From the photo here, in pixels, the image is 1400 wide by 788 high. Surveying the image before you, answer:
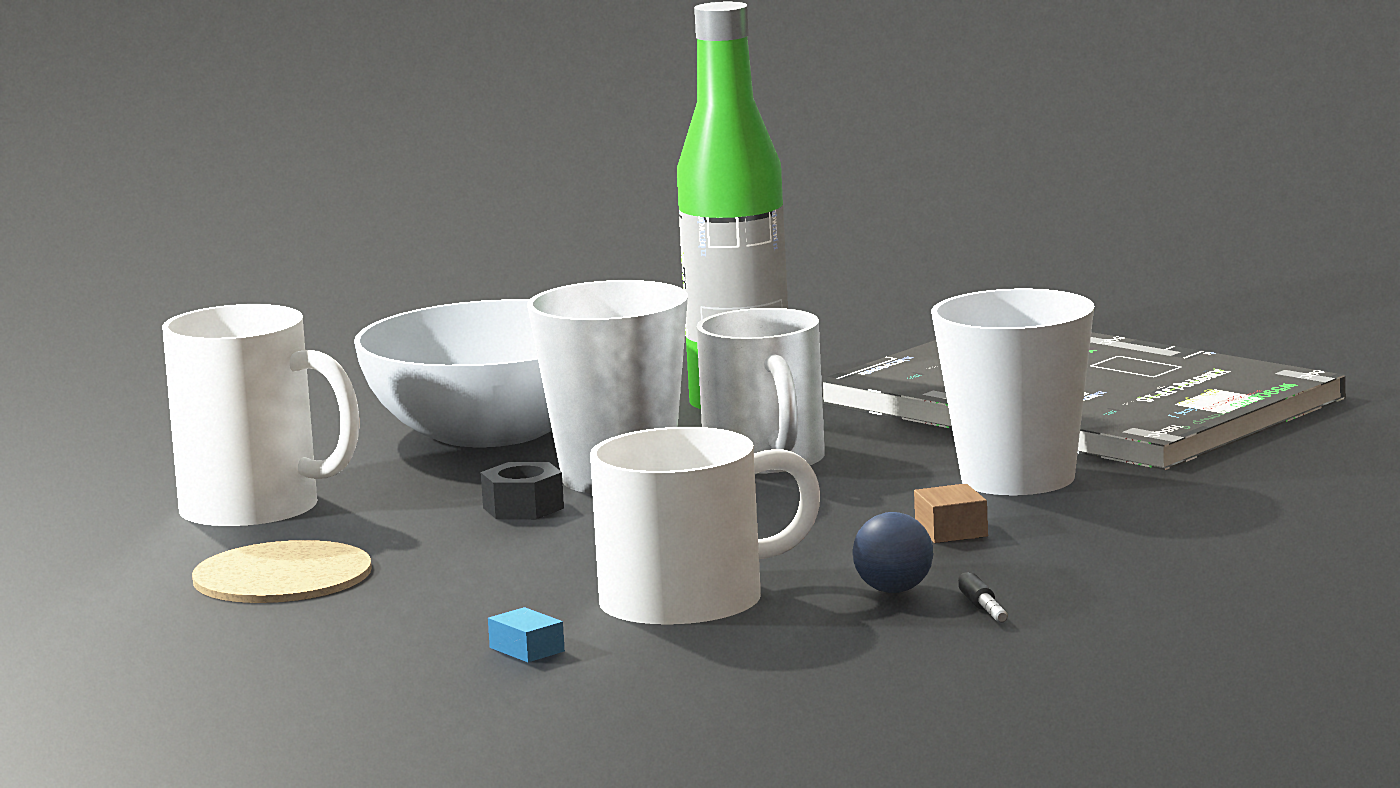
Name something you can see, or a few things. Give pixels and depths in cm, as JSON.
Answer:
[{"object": "bottle", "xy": [728, 186], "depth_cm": 231.1}, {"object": "bowl", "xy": [459, 391], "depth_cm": 225.5}]

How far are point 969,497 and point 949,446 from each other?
16.5 centimetres

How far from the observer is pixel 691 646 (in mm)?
1949

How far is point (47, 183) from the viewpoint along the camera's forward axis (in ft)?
10.049

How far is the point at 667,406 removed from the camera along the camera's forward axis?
219.8 cm

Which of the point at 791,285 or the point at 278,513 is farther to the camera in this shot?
the point at 791,285

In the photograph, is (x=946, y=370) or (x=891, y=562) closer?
(x=891, y=562)

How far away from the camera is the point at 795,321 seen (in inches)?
88.93

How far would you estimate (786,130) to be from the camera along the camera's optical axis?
3.110m

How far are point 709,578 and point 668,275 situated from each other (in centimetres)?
71.8

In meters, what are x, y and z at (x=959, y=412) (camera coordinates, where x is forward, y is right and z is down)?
(2.160, 0.137, 0.010)

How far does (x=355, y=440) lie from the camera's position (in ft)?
7.127

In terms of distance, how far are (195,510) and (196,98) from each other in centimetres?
122.0

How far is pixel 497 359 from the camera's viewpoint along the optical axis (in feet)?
7.827

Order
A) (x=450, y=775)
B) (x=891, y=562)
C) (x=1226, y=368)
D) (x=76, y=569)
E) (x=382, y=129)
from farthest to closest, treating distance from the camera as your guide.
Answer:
(x=382, y=129) → (x=1226, y=368) → (x=76, y=569) → (x=891, y=562) → (x=450, y=775)

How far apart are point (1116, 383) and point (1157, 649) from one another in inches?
16.57

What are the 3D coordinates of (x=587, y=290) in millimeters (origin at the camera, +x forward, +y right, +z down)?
(2242, -62, -57)

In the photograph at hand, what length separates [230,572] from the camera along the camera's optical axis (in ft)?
6.848
